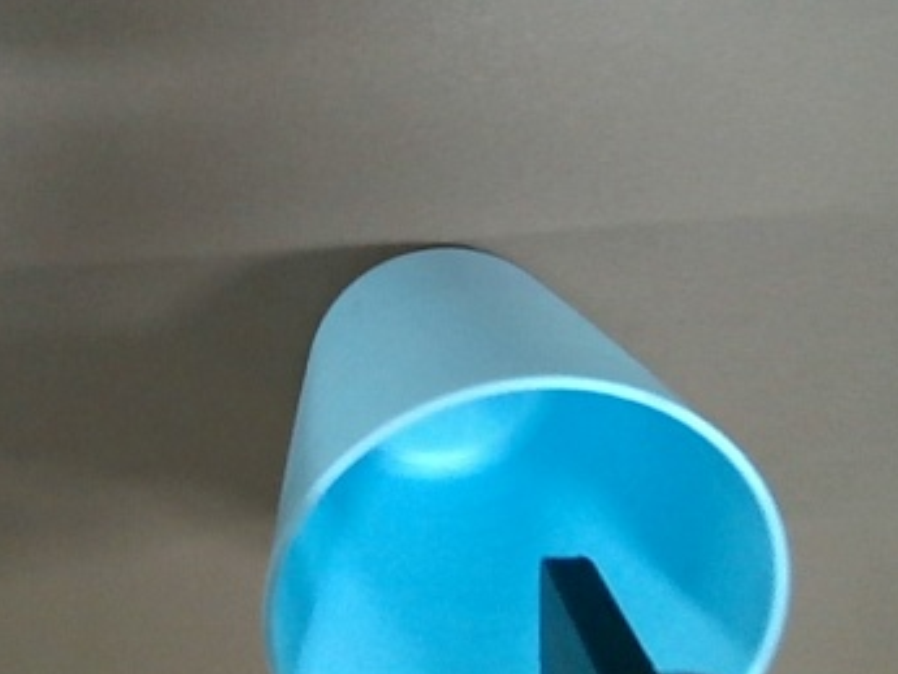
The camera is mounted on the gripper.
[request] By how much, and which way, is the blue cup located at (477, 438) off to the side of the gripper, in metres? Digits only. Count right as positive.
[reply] 0.049
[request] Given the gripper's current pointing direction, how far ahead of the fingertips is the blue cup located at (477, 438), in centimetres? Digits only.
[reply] 6.5
